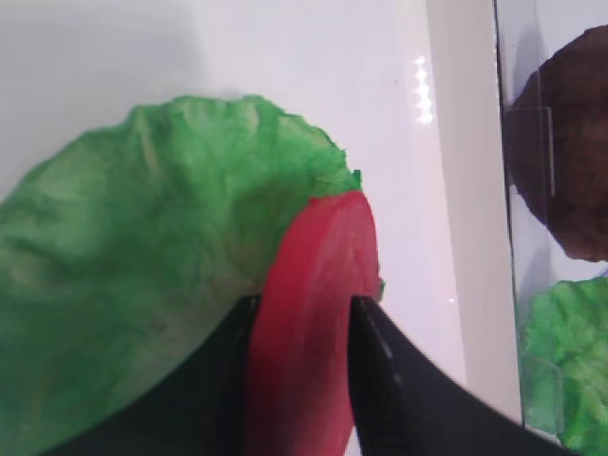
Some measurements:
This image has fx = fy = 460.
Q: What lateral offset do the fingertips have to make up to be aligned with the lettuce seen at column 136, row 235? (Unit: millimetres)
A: left 41 mm
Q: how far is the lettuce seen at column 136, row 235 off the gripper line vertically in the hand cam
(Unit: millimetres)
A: up 24 mm
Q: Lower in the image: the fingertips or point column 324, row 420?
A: point column 324, row 420
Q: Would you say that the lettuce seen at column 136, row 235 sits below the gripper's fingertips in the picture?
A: no
